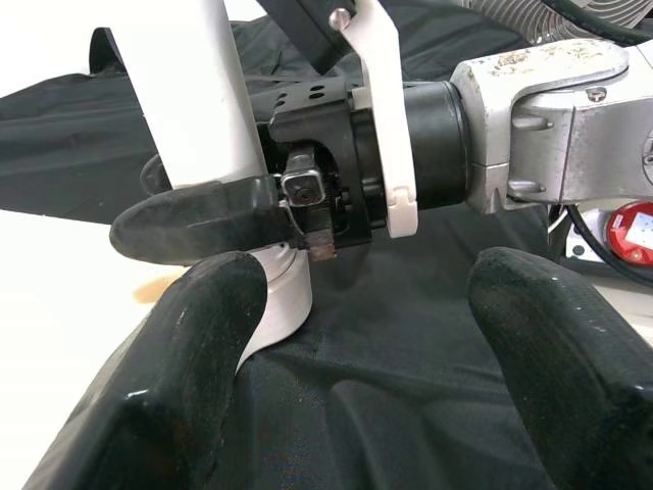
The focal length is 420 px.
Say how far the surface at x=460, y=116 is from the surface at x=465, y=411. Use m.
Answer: The surface at x=460, y=116 and the surface at x=465, y=411 sit about 0.125 metres from each other.
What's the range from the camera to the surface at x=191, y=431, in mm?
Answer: The z-distance from the camera to the surface at x=191, y=431 is 61 millimetres.
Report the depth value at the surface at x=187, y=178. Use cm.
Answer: Measured from the camera, the surface at x=187, y=178 is 14.0 centimetres away.
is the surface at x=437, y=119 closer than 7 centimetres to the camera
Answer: No
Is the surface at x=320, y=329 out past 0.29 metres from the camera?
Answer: No
